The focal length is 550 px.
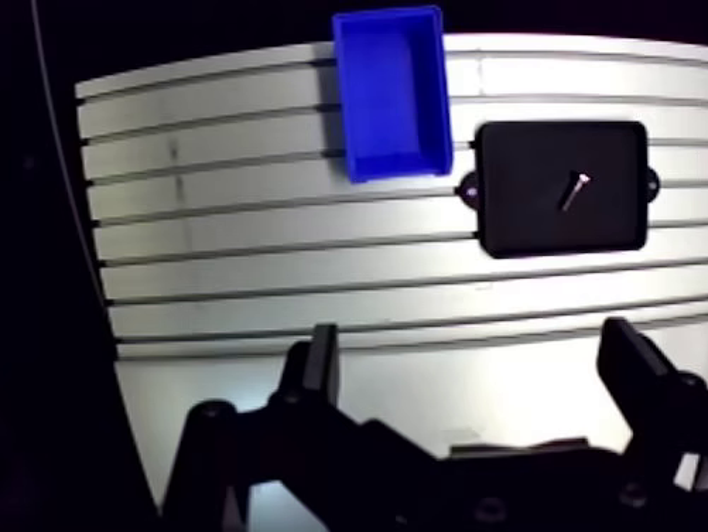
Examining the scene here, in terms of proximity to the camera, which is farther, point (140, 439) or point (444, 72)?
point (140, 439)

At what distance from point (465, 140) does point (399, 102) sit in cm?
8.3

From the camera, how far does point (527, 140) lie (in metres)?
0.56

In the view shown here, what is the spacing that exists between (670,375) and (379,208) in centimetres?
47.8

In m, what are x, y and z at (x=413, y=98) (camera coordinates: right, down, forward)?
(0.062, -0.179, 0.558)

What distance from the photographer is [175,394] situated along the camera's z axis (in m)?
0.64

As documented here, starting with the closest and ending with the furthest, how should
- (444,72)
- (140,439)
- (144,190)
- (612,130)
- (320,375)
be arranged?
1. (320,375)
2. (444,72)
3. (612,130)
4. (144,190)
5. (140,439)

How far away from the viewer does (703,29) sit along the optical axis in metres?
1.33

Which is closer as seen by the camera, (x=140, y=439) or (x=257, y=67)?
(x=257, y=67)

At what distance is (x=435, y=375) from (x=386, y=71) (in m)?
0.35

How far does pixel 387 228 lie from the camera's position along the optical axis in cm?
59.5

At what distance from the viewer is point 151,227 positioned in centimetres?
60.4

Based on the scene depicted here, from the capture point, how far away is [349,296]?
24.22 inches

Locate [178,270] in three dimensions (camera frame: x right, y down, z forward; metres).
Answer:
(-0.206, 0.006, 0.615)

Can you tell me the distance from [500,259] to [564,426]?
9.64 inches

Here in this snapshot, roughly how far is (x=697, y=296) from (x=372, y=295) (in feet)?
1.39

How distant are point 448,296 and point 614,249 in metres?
0.20

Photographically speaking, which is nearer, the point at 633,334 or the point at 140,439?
the point at 633,334

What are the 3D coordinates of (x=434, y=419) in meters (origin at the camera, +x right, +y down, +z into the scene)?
(0.097, 0.186, 0.637)

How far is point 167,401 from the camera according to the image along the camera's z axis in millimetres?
643

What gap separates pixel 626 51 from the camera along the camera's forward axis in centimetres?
53.6

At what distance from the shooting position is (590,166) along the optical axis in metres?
0.56

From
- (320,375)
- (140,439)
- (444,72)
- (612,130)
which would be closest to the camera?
(320,375)
